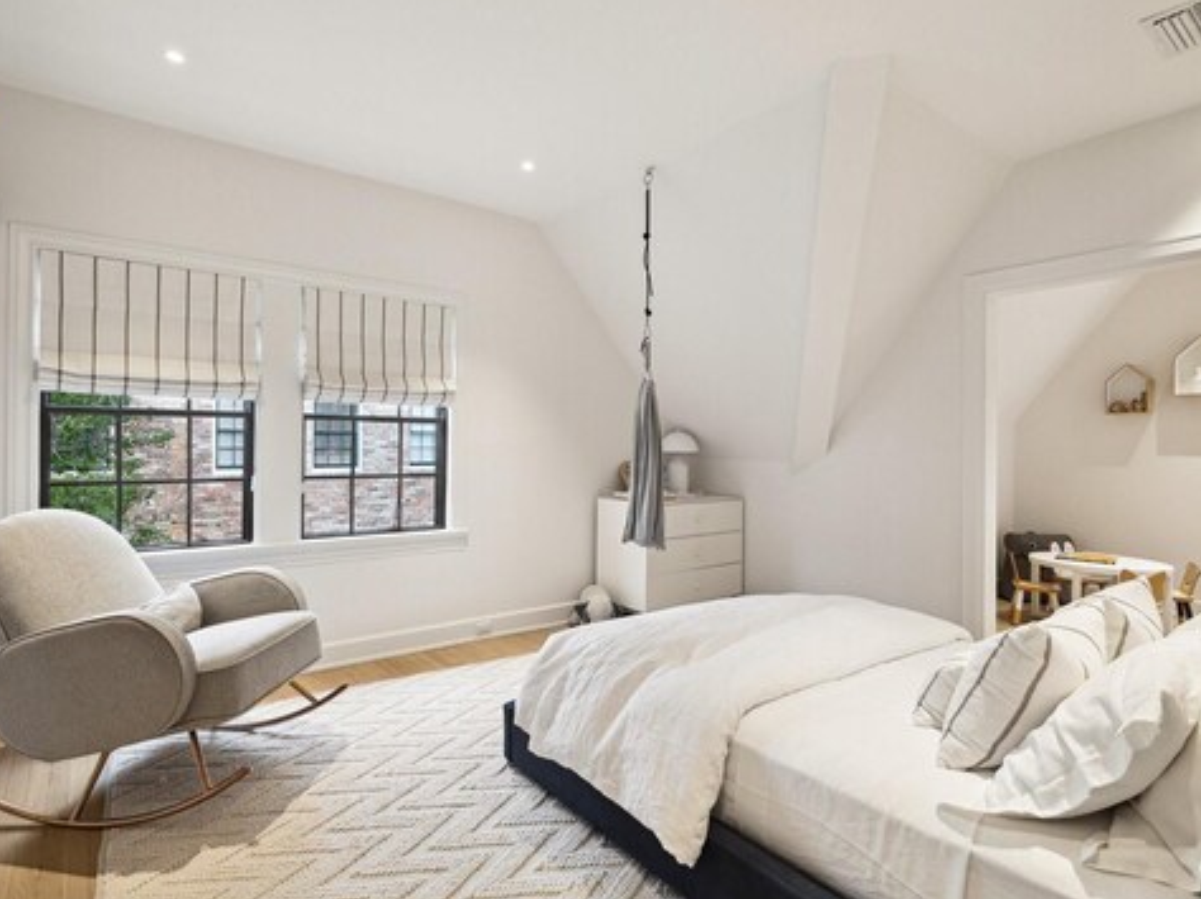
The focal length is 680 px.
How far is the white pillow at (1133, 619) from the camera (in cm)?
172.9
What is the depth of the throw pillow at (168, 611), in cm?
267.4
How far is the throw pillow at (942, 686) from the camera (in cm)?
168.8
